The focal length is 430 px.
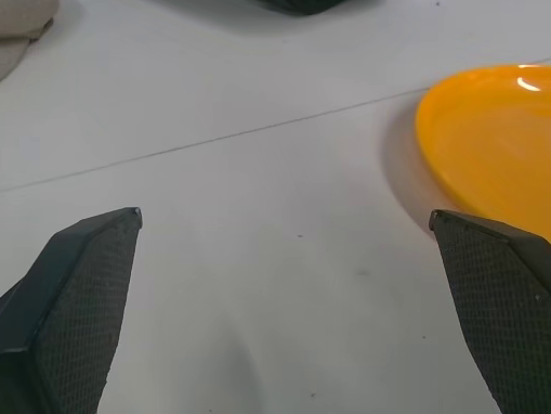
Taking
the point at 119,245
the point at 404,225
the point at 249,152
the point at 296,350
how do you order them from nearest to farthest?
the point at 119,245 → the point at 296,350 → the point at 404,225 → the point at 249,152

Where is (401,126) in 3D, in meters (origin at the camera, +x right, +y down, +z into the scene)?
(0.081, -0.052, 0.279)

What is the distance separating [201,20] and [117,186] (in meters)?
0.242

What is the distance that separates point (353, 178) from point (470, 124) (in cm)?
9.3

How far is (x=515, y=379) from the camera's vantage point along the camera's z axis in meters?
0.076

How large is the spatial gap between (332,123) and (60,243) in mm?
228

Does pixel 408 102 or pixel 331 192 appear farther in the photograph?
pixel 408 102

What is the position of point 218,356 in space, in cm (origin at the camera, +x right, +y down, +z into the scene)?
(-2.2, 5.6, 16.2)

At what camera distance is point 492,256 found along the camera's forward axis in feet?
0.270

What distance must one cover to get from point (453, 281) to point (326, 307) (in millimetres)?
87

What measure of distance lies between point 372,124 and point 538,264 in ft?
0.715

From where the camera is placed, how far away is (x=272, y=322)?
17.3 cm

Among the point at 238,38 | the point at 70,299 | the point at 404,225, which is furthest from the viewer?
the point at 238,38

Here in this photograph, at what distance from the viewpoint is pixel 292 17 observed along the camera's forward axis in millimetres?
408

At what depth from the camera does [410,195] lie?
0.759ft

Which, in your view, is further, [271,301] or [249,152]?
[249,152]

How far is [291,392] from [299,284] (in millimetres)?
47

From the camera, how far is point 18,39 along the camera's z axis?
1.101 feet

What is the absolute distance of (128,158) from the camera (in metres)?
0.248

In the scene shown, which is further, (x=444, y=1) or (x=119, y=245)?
(x=444, y=1)

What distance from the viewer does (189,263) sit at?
192 millimetres

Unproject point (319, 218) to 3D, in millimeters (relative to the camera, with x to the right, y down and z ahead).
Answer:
(22, 6, 216)

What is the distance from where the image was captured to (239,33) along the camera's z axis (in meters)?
0.380
